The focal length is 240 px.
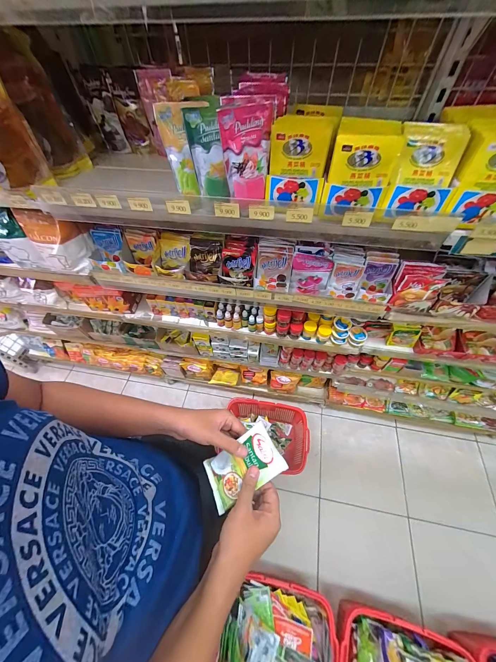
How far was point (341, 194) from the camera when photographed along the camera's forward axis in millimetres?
442

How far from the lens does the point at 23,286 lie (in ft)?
3.19

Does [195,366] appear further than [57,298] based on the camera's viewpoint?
Yes

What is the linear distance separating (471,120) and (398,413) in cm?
123.1

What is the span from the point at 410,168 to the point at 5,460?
0.66m

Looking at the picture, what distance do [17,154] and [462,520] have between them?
6.962 ft

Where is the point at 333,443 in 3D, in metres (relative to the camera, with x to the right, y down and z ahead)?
(0.484, 0.639, 1.376)

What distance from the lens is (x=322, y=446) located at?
1373mm

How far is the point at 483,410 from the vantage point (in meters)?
1.08

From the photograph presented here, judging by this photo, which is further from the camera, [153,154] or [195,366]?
[195,366]

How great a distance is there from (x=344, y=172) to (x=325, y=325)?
518 mm

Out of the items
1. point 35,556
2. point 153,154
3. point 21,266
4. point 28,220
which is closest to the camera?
point 35,556

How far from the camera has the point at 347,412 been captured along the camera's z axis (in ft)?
4.71

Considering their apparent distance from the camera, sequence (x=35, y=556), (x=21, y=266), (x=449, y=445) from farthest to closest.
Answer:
(x=449, y=445), (x=21, y=266), (x=35, y=556)

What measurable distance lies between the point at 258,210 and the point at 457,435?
5.381ft

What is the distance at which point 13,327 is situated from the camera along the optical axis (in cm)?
132.3

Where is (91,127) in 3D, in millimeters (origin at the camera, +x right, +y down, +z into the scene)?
(-503, -654, 779)

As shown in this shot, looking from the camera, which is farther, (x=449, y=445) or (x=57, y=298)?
(x=449, y=445)

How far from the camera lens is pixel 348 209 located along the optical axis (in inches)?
18.23

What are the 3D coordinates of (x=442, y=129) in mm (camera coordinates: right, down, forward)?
(327, -337, 405)

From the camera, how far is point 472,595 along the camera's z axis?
39.45 inches

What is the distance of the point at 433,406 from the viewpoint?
1.16 metres

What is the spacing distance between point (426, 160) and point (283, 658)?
140.9 cm
